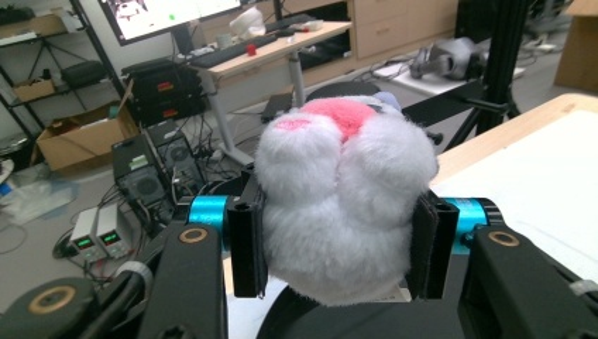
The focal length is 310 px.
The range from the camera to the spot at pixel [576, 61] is 1.8 m.
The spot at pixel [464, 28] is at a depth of 2.8 m.
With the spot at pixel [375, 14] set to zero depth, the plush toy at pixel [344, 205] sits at -2.6 m.
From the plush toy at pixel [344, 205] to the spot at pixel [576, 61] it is 2.5 m.
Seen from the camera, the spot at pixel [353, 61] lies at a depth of 2.8 m.
